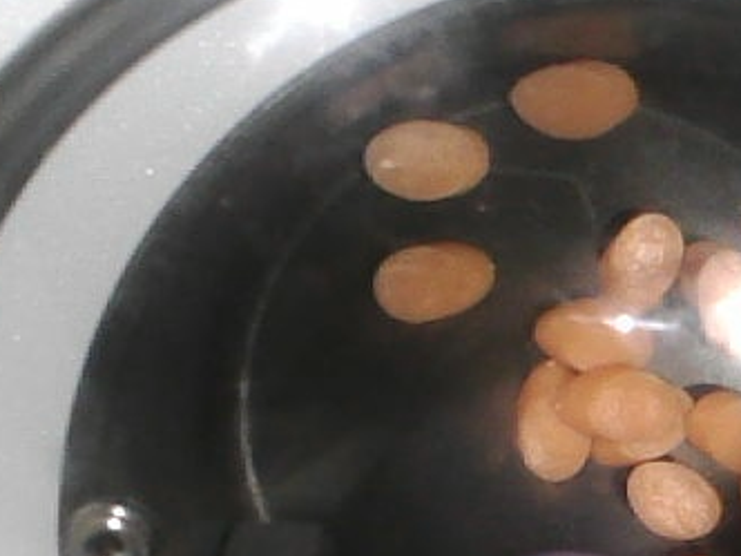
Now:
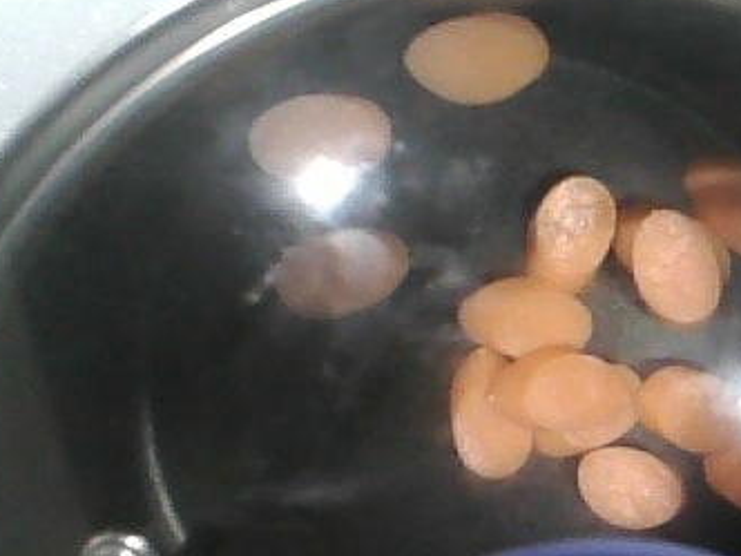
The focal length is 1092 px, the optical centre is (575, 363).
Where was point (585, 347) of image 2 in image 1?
[646, 367]
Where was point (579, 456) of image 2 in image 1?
[630, 467]
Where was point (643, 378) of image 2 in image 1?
[696, 400]
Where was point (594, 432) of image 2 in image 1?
[647, 445]
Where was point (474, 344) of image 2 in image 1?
[545, 357]
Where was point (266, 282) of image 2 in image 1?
[365, 286]
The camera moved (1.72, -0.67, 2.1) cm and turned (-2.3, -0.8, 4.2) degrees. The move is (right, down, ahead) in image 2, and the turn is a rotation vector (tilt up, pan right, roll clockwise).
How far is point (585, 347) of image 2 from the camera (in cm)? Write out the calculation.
Match in image 1: (646, 367)
Lens distortion: small
With the camera's turn undone = (646, 367) rotated by (2.3, 0.8, -4.2) degrees = (660, 317)
Disparity in x = 660 − 585 = 75 px
Pixels from centre = 660 − 575 = 85 px
Depth = (focal length × move right − pixels from centre × move ahead) / disparity = (1092 × 1.72 − 85 × 2.1) / 75 = (1878.24 − 178.5) / 75 = 1699.74 / 75 = 22.7 cm
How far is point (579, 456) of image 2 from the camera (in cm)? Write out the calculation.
Match in image 1: (630, 467)
Lens distortion: small
With the camera's turn undone = (630, 467) rotated by (2.3, 0.8, -4.2) degrees = (651, 418)
Disparity in x = 651 − 579 = 72 px
Pixels from centre = 651 − 575 = 76 px
Depth = (focal length × move right − pixels from centre × move ahead) / disparity = (1092 × 1.72 − 76 × 2.1) / 72 = (1878.24 − 159.6) / 72 = 1718.64 / 72 = 23.9 cm
